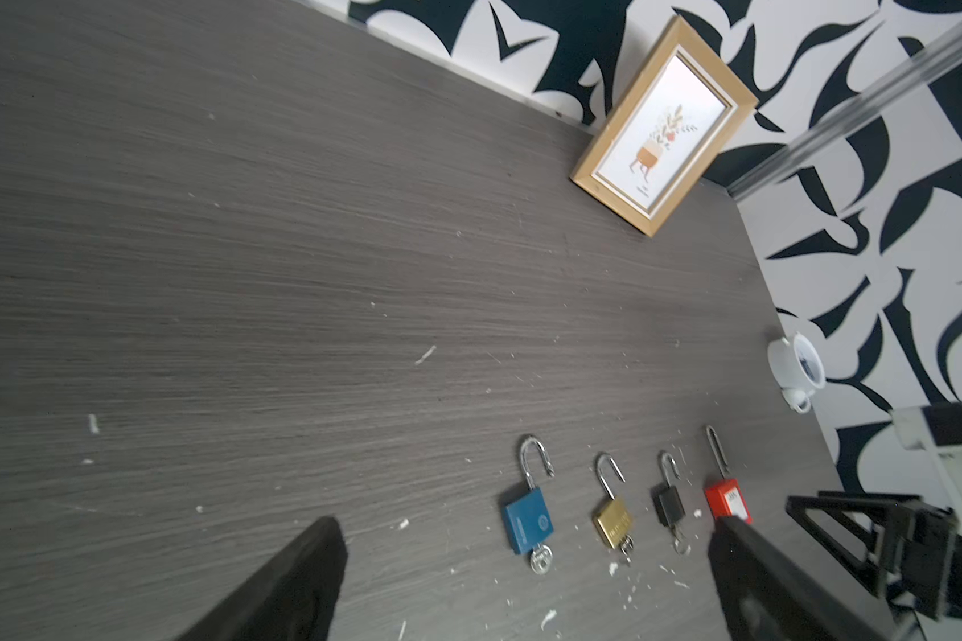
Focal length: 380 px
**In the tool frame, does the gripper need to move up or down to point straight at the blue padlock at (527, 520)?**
The gripper should go down.

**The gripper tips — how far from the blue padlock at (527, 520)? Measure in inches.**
Something like 8.8 in.

